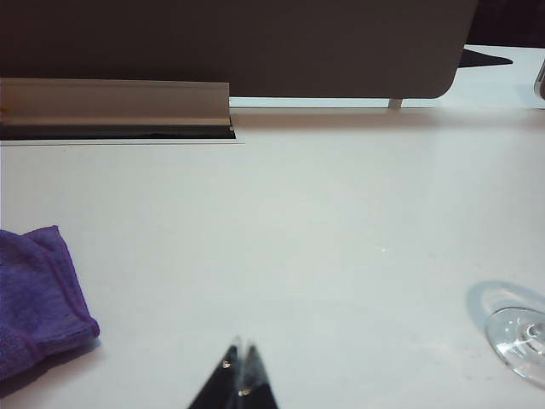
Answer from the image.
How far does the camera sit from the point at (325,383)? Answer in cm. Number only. 24.8
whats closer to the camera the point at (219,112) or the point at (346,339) point at (346,339)
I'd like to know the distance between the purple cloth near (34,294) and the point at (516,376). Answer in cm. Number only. 34.2
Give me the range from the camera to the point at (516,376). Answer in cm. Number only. 26.2
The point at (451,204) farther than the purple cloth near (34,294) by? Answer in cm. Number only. 17.1
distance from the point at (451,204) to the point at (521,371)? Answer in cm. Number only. 22.2
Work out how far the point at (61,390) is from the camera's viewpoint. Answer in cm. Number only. 23.2
